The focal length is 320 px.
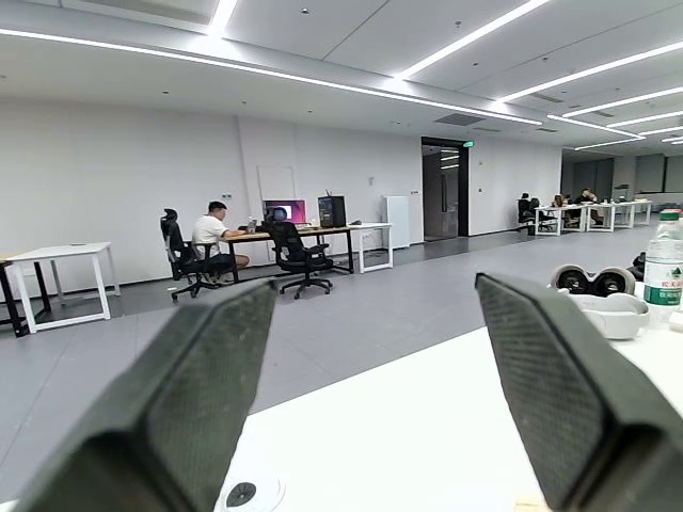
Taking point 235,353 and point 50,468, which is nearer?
point 50,468

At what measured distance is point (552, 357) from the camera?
62 millimetres

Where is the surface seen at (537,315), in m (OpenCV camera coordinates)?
(0.037, 0.009, 0.067)

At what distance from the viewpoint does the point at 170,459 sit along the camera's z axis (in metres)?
0.055

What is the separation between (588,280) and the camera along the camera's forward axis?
2.629 feet

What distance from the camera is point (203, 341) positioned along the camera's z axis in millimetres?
63

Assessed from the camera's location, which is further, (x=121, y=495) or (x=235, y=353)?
(x=235, y=353)

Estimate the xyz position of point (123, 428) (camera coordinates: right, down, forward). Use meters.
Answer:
(-0.035, 0.023, 0.048)

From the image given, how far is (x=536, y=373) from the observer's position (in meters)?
0.067

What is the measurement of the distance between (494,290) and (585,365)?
32 millimetres

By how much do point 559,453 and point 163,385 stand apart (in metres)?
0.073

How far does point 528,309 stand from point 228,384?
0.067 metres

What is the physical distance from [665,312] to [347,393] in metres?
0.704

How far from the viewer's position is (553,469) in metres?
0.063

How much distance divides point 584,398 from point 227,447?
0.071 meters

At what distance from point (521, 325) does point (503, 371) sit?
1.8cm

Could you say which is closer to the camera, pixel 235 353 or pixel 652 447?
pixel 652 447

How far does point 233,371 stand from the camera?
0.239 feet

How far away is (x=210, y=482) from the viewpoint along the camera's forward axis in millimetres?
65

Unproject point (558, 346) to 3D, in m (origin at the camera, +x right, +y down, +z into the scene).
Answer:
(0.037, 0.014, 0.061)

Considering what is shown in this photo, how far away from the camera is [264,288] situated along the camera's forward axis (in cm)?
8.9
